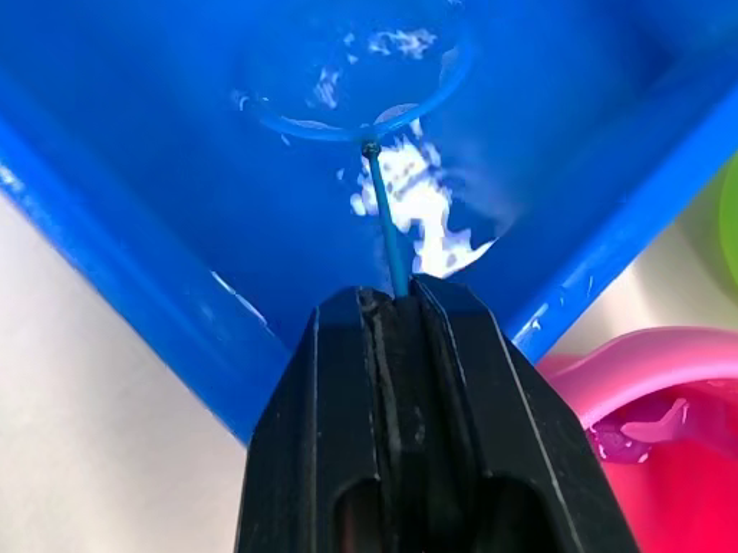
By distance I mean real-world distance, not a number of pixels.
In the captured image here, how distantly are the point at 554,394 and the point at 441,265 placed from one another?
0.116 meters

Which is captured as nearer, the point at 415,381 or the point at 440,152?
the point at 415,381

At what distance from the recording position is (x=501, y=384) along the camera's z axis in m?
0.064

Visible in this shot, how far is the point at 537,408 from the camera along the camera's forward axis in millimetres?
62

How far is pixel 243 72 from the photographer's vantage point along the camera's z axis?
17.5 centimetres

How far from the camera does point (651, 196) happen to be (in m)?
0.119

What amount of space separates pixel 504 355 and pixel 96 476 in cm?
17.7

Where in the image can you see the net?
(355,88)

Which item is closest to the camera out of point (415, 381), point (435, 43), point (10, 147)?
point (415, 381)

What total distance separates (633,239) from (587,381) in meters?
0.032

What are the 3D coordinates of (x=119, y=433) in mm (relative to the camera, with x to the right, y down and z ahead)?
(-87, 54, 192)

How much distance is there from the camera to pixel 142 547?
0.190m

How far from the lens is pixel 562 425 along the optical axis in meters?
0.062

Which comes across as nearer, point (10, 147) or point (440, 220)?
point (10, 147)

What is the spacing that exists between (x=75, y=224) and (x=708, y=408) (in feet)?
0.551

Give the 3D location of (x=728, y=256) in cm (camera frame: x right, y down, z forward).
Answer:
(12.7, -0.7, 20.1)

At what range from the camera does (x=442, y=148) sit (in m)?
0.178

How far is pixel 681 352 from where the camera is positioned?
117 millimetres
